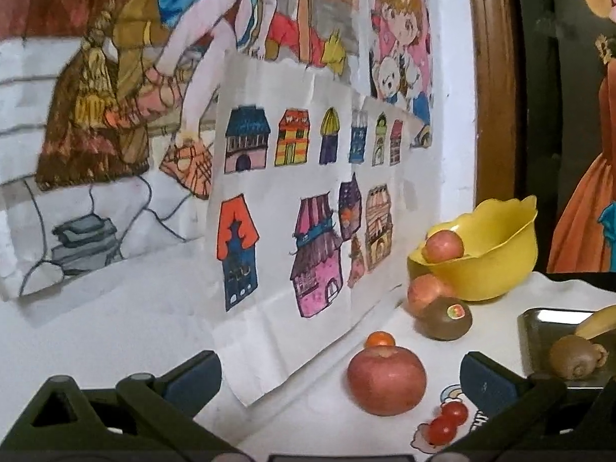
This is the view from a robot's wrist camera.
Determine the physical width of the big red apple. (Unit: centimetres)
7.3
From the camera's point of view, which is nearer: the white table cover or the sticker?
white table cover
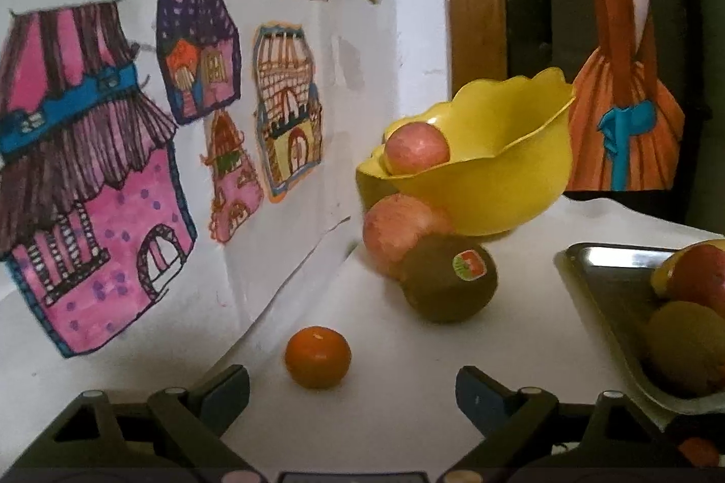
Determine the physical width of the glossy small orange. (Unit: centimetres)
3.4
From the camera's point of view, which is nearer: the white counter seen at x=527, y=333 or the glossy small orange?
glossy small orange
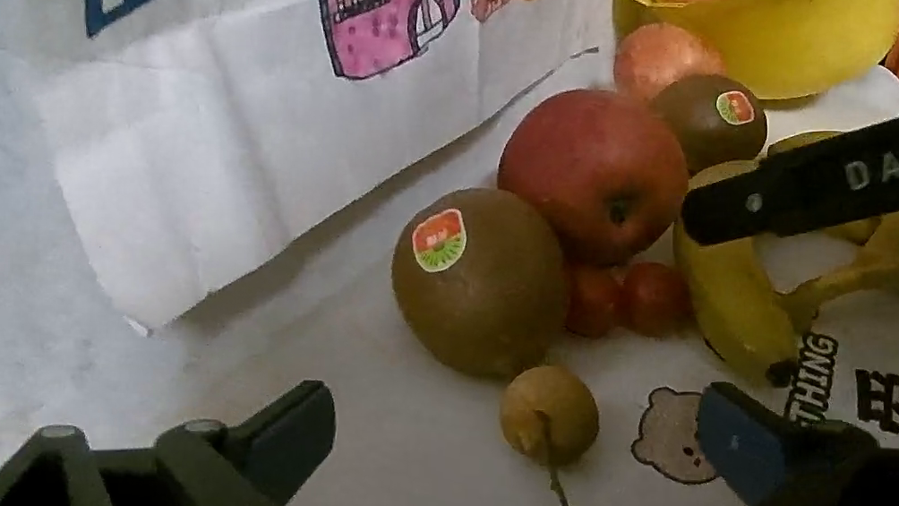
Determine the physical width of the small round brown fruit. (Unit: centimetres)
2.9
